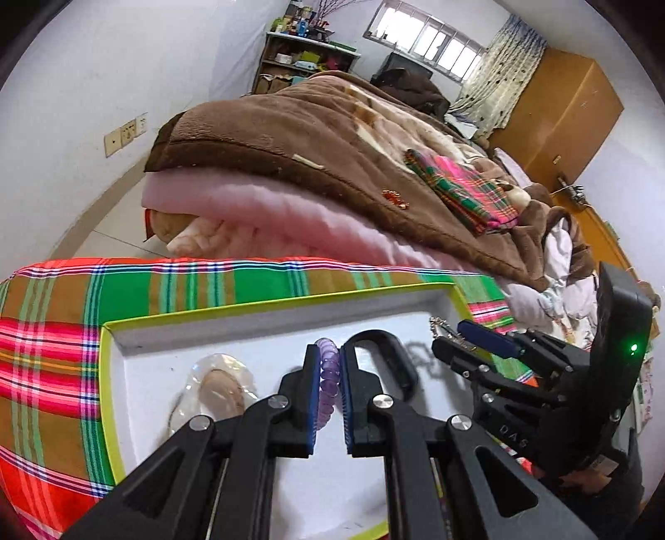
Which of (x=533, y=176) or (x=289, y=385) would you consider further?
(x=533, y=176)

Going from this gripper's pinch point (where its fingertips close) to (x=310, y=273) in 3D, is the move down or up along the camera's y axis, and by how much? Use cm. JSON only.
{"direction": "up", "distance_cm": 4.5}

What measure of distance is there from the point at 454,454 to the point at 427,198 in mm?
493

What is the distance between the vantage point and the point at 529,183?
1183mm

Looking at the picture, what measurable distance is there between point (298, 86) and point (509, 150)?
6.484ft

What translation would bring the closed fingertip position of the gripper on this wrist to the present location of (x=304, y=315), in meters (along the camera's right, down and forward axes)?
(-0.016, -0.015, 0.041)

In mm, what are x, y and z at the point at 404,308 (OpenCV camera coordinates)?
(68, 20, 221)

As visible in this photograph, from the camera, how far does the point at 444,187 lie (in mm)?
514

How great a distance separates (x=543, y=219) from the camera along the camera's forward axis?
2.001 ft

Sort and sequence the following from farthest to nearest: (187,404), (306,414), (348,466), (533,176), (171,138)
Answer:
1. (533,176)
2. (171,138)
3. (348,466)
4. (187,404)
5. (306,414)

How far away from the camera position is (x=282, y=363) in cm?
16.1

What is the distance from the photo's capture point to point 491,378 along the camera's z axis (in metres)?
0.13

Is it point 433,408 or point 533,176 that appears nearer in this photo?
point 433,408

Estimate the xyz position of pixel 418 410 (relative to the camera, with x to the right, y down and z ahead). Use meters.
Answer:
(0.069, 0.096, 0.172)

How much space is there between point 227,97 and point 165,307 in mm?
1770

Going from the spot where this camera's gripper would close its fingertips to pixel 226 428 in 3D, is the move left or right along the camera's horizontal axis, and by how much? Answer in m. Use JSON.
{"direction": "left", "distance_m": 0.032}

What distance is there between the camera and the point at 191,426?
0.198 ft

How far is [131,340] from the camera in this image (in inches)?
4.74

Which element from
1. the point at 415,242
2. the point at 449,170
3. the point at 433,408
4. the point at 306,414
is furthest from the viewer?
the point at 449,170

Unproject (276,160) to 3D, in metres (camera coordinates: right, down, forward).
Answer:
(-0.061, -0.147, 0.270)

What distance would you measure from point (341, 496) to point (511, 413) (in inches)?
4.54

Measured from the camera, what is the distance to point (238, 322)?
15.0cm

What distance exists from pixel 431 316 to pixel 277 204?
206 mm

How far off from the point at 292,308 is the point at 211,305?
0.06 meters

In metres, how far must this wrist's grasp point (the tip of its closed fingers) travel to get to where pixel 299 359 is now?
0.04

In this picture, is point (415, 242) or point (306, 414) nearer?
point (306, 414)

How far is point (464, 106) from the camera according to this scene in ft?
5.47
